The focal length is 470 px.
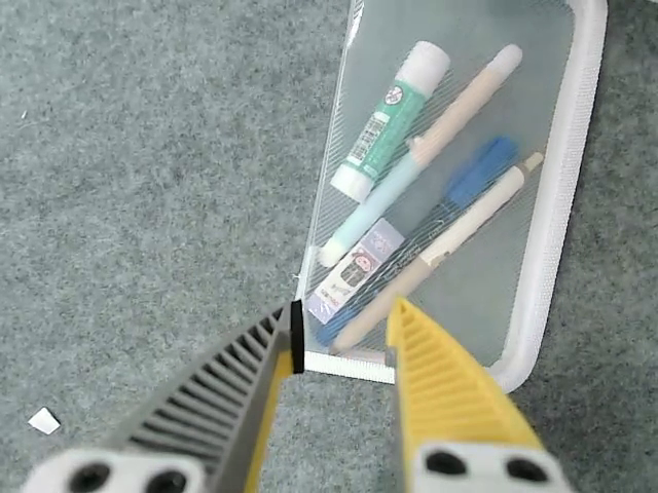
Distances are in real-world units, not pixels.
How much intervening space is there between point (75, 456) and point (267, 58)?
21.8 cm

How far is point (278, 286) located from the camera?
255 millimetres

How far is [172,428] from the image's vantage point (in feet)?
0.267

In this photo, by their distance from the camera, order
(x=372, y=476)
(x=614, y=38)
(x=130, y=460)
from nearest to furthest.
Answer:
(x=130, y=460) < (x=614, y=38) < (x=372, y=476)

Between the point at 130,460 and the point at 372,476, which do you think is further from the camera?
the point at 372,476

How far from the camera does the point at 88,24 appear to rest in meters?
0.252

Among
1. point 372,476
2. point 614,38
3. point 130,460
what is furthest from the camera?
point 372,476

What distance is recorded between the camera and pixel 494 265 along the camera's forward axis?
0.245 meters

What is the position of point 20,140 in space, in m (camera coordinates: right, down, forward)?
(-0.165, -0.056, 0.261)

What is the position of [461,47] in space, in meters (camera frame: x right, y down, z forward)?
(0.072, -0.097, 0.237)

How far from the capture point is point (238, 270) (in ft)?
0.841

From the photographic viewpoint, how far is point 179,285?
260 millimetres

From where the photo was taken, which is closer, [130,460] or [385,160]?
[130,460]

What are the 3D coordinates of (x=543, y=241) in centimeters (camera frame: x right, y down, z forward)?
(11.5, 0.0, 24.0)

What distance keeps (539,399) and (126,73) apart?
280mm

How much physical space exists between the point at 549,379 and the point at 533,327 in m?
0.031

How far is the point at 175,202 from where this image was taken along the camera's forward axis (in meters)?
0.256

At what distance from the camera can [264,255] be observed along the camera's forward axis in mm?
254

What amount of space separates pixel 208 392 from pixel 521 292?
0.656 ft

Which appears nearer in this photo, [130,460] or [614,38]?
[130,460]

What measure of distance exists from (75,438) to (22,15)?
23.9cm

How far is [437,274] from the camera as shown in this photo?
245 mm

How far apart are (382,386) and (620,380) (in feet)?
0.404
